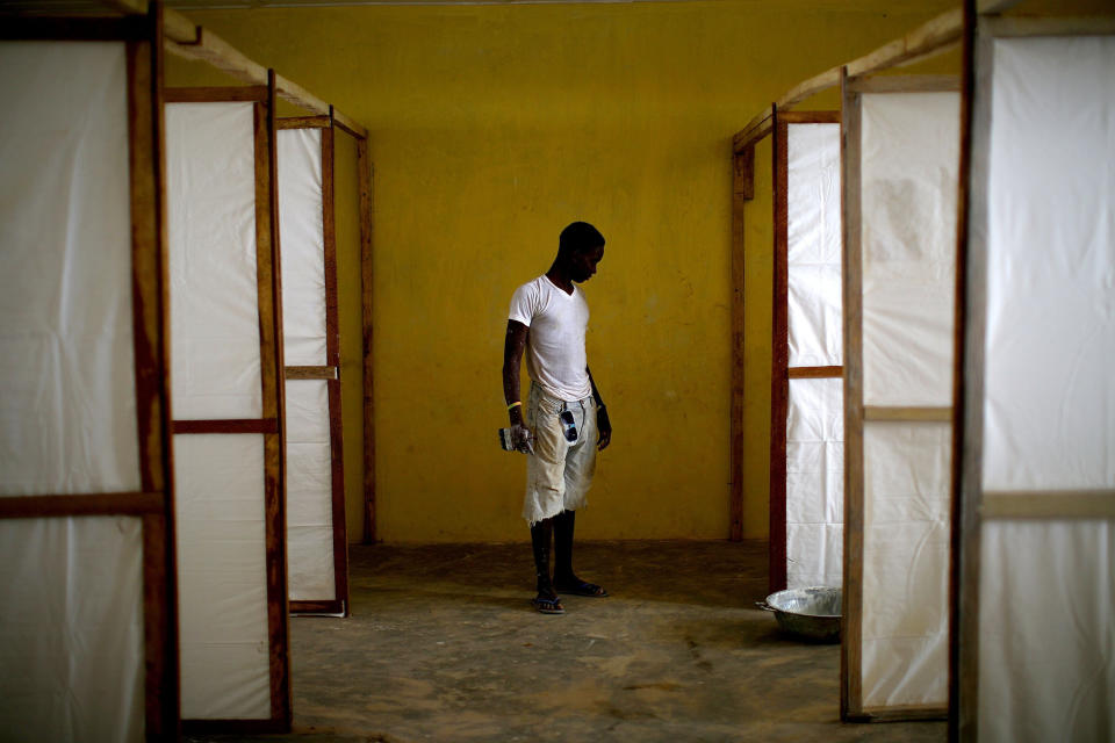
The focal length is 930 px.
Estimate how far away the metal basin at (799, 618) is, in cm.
384.6
